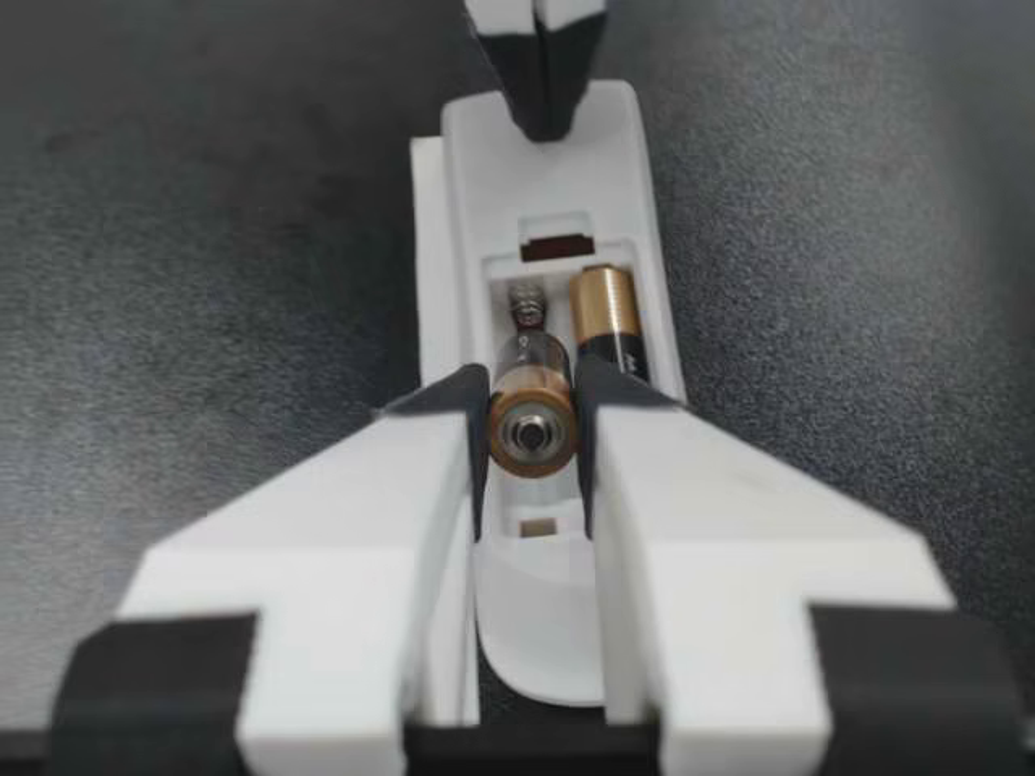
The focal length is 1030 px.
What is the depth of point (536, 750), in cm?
6.0
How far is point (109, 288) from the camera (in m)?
0.249
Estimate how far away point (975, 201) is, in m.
0.245
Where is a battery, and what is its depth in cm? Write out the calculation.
Position in the image: (602, 291)
Edges: (574, 331), (640, 320)
Size in pixels = √((640 − 574)² + (331 − 320)²) = 67 px
Real size ≈ 1.4 cm
Depth = focal length × real size ÷ size in pixels = 1030 × 1.4 ÷ 67 = 21.5 cm
